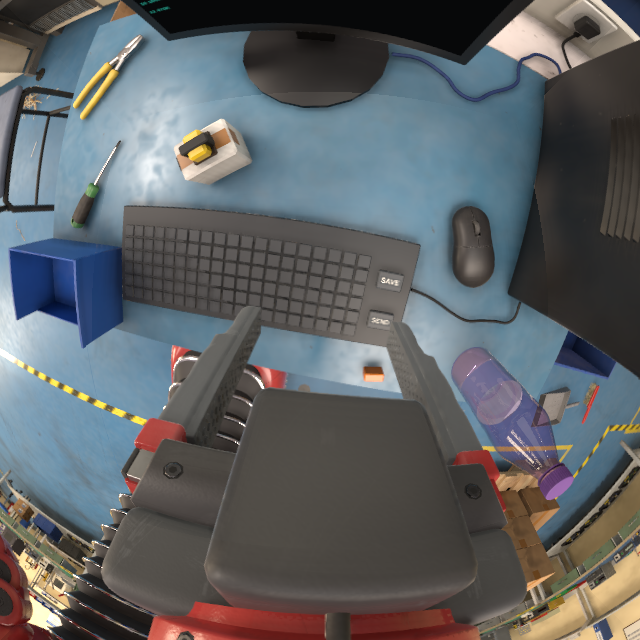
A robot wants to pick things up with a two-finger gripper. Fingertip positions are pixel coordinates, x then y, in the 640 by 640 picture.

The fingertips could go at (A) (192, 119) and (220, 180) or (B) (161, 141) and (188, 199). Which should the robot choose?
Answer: A

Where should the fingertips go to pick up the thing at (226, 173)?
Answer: [[173, 171], [236, 128]]

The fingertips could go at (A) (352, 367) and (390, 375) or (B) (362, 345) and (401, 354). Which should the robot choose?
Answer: A

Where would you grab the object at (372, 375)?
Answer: [[355, 373], [388, 368]]

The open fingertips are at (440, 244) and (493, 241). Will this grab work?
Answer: Yes

